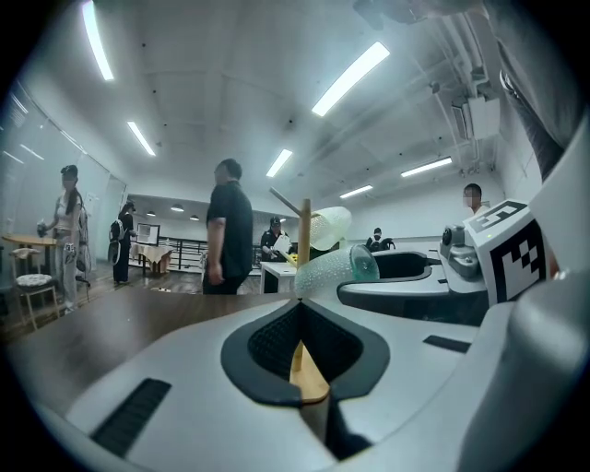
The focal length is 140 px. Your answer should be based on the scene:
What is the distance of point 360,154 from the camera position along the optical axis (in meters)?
3.156

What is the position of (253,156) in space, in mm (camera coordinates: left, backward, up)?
(1270, -3723, 2249)

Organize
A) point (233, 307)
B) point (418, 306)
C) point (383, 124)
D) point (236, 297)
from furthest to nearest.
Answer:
point (383, 124) → point (236, 297) → point (233, 307) → point (418, 306)

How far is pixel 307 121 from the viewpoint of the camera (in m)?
2.481

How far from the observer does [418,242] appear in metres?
3.516

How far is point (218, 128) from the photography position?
8.610 ft

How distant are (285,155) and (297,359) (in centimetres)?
295.6

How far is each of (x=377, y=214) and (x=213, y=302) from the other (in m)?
5.504

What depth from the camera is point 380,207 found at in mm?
4670

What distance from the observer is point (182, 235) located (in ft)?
14.176

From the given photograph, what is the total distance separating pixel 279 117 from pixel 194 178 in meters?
2.984

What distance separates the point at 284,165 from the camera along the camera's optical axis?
4071 mm

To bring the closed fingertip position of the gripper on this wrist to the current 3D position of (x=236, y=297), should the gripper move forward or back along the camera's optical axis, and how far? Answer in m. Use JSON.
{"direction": "forward", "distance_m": 0.473}

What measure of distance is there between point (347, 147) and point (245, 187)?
320.0cm

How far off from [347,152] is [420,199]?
108.94 inches

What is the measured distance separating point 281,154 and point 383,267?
9.462ft

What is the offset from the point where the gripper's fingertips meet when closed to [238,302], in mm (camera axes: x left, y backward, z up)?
(257, -418, -247)

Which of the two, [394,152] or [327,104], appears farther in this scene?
[394,152]

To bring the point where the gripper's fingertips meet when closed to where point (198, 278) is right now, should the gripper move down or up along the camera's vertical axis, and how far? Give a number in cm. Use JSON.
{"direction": "down", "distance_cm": 113.3}

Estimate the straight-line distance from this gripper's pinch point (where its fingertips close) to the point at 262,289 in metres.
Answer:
2.144

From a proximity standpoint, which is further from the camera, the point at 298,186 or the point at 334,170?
the point at 298,186

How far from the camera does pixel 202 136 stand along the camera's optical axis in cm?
278.8

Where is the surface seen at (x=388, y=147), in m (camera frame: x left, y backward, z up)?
(-2.197, -2.679, 2.048)

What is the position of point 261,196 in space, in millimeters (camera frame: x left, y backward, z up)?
(1188, -4490, 1184)

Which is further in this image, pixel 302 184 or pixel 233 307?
pixel 302 184

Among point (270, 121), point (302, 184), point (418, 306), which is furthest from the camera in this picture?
point (302, 184)

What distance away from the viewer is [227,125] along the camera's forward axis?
258.4 cm
